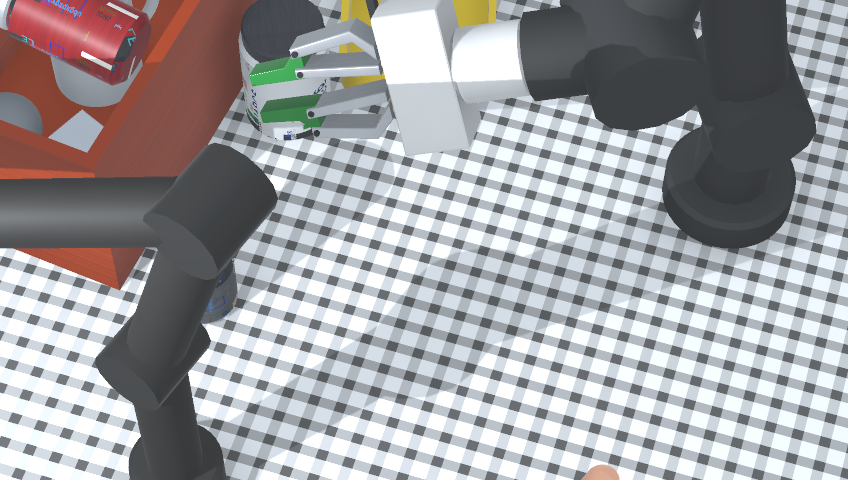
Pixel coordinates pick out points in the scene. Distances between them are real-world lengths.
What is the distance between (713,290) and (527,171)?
0.600 feet

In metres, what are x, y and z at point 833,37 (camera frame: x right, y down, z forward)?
(0.349, -0.173, 1.836)

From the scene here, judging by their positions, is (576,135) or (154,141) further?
(576,135)

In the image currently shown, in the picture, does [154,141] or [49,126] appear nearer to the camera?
[154,141]

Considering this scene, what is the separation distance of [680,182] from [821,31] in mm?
228

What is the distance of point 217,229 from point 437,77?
288 millimetres

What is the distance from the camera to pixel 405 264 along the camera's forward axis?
171.2 cm

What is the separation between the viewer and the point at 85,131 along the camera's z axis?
172.3 cm

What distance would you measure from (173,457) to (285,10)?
1.259 feet

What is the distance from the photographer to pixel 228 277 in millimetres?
1644

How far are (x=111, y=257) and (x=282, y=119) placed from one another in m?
0.239

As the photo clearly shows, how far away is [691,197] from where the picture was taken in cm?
170.5

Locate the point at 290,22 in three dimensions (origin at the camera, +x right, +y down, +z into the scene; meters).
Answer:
(-0.105, -0.171, 1.696)

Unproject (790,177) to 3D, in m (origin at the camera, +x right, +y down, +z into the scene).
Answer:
(0.292, -0.050, 1.716)

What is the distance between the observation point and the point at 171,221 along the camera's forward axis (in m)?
1.193

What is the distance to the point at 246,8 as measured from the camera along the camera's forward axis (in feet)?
5.720

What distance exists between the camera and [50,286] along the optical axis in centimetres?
169.9

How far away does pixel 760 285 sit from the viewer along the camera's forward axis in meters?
1.703

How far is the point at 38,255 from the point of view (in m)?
1.708

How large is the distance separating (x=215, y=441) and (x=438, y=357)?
191 mm
